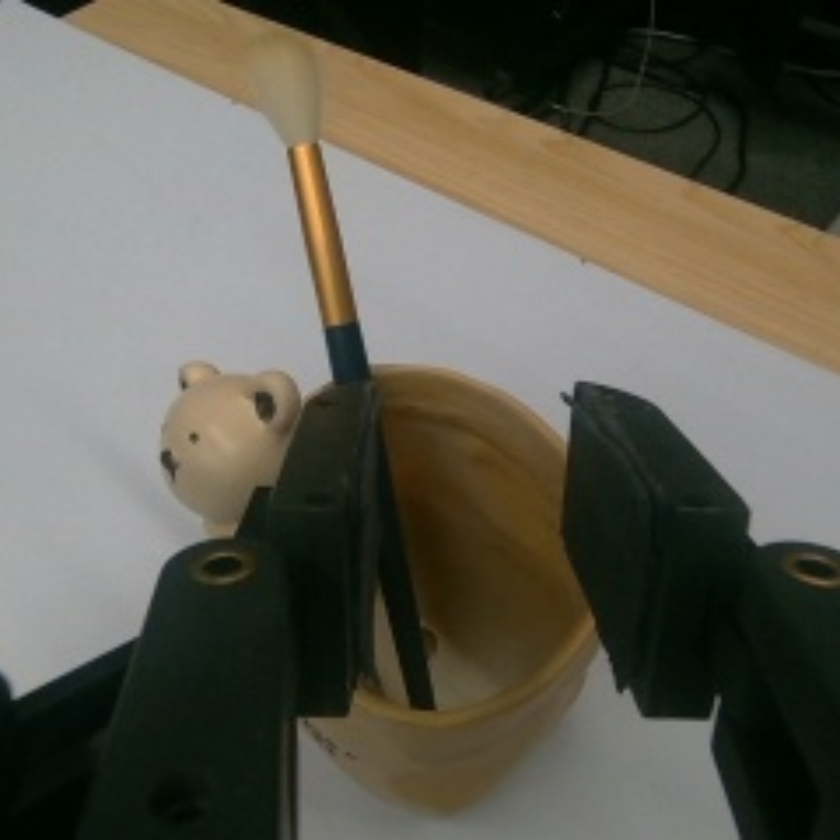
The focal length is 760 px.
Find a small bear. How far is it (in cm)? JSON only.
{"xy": [232, 411], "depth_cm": 12.7}
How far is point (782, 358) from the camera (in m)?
0.261
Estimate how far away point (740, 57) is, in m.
1.597
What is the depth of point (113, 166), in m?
0.351
